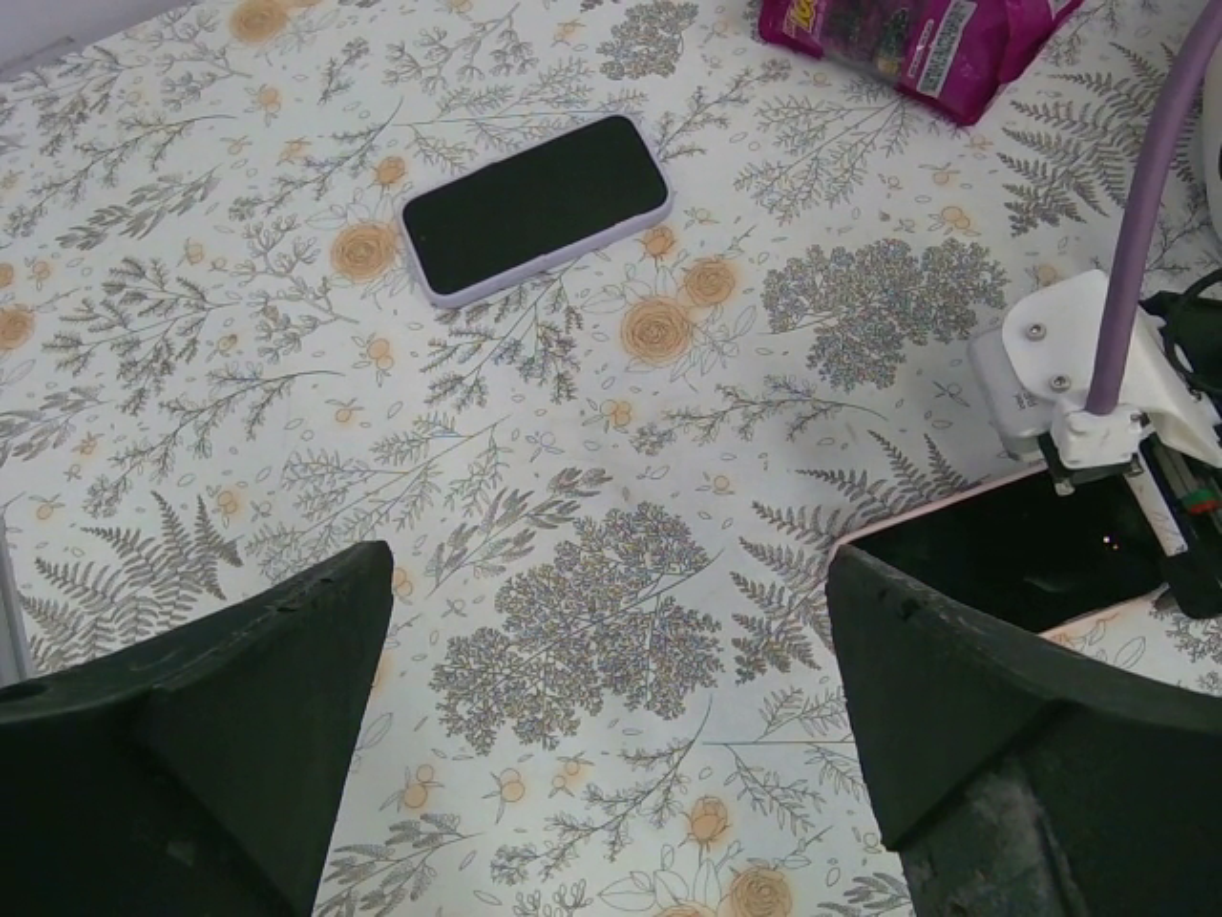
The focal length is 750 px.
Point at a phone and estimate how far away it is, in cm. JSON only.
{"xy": [592, 186], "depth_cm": 42.6}
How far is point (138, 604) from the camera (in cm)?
39.4
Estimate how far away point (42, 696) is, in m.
0.071
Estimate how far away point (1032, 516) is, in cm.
35.4
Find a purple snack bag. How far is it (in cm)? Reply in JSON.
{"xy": [948, 52], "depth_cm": 39.6}
